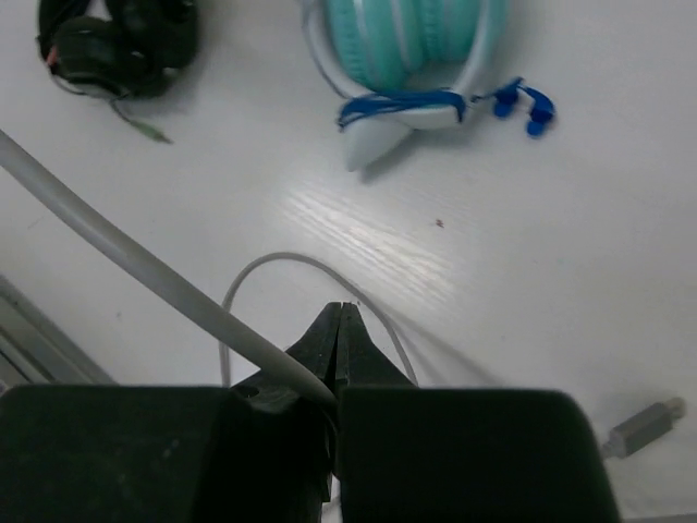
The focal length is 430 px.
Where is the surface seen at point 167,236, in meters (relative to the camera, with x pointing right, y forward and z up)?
(-0.161, 0.360, 0.018)

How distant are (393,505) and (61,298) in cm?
44.8

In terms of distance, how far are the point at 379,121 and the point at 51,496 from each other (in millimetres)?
271

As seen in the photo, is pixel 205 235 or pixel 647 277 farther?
pixel 205 235

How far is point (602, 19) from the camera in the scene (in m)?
0.28

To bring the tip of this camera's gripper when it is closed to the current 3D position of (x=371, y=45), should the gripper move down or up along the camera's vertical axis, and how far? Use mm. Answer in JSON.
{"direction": "up", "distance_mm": 149}

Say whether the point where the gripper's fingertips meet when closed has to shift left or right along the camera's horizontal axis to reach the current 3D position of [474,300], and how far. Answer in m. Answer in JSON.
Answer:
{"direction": "right", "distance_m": 0.082}

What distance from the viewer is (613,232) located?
26.1cm

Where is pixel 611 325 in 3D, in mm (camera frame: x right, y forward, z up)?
(152, 254, -40)

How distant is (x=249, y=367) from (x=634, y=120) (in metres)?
0.31

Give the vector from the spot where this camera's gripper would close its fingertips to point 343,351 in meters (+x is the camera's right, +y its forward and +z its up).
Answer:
(0.003, -0.050, -0.002)

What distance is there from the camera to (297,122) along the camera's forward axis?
0.34 meters

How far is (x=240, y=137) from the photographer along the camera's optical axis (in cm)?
35.3

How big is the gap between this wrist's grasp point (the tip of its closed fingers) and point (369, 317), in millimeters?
151

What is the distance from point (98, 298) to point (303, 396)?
1.213 ft

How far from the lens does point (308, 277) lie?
316 mm

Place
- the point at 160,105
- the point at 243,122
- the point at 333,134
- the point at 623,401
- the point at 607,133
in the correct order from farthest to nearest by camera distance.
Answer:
the point at 160,105, the point at 243,122, the point at 333,134, the point at 607,133, the point at 623,401

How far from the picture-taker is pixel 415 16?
255 mm

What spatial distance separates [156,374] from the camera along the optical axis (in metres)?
0.34

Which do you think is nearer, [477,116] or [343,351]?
[343,351]

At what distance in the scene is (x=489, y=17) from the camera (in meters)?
0.25

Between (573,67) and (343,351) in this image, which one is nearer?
(343,351)

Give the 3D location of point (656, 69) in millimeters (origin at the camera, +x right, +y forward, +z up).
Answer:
(189, 268, 120)

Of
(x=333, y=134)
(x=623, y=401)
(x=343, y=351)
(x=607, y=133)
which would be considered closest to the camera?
(x=343, y=351)

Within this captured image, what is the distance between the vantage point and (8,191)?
42.6 centimetres

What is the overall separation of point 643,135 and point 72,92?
49.3 cm
